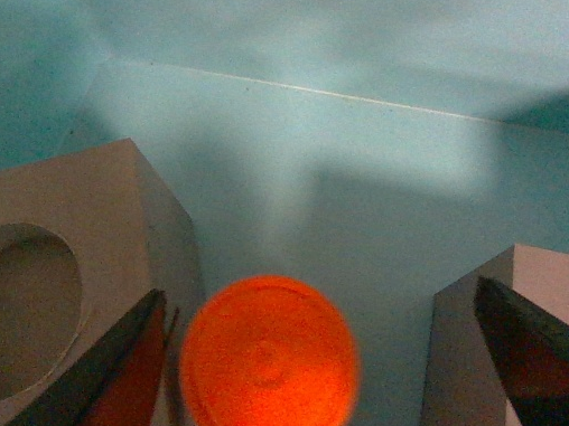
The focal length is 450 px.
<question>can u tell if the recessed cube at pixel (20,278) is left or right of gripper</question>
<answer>Left.</answer>
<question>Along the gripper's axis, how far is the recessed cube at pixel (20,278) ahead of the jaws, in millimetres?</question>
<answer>30 mm.</answer>
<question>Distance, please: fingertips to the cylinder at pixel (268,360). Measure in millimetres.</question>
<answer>22 mm.</answer>
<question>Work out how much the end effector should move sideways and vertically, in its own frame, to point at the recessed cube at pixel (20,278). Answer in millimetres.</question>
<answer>Left 84 mm; down 22 mm.</answer>
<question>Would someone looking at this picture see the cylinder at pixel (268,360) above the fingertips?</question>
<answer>No.</answer>
